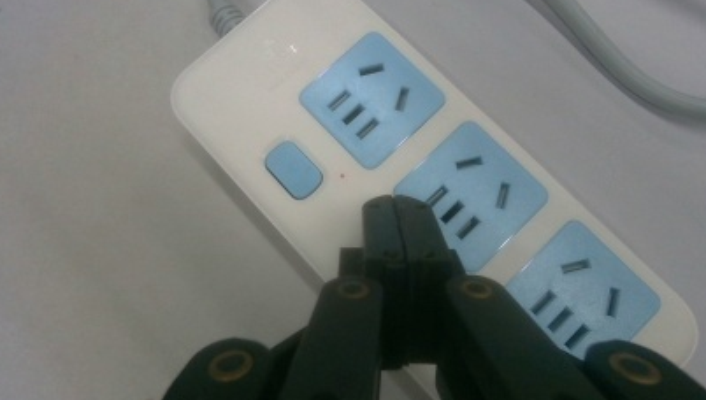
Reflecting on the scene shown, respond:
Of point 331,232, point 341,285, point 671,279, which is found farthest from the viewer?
point 671,279

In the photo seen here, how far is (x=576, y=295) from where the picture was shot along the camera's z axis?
0.347ft

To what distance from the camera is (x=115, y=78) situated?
6.15 inches

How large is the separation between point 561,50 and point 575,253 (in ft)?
0.291

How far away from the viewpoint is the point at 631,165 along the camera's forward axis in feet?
0.465

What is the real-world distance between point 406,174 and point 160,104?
0.105 meters

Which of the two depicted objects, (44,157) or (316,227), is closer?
(316,227)

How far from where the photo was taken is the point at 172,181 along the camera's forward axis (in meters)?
0.148

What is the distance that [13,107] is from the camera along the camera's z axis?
0.156 m

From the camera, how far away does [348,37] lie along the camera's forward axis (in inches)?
4.83

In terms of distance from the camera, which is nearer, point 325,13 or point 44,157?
point 325,13

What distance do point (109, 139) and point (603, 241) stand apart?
6.99 inches

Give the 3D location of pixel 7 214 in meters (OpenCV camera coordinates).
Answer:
(-0.133, 0.006, 0.148)

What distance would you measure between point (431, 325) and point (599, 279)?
0.061 meters

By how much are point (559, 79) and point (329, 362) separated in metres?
0.145

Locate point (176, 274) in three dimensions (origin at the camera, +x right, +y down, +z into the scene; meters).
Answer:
(-0.065, 0.028, 0.142)

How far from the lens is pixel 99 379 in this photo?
0.136 meters

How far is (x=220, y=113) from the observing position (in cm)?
12.1

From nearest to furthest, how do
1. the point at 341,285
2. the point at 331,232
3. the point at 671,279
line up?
the point at 341,285 → the point at 331,232 → the point at 671,279

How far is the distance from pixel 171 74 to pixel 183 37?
0.017 metres

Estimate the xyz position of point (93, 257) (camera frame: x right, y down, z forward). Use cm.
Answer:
(-9.7, 2.2, 14.4)

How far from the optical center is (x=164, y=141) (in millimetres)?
151

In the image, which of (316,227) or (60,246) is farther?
(60,246)
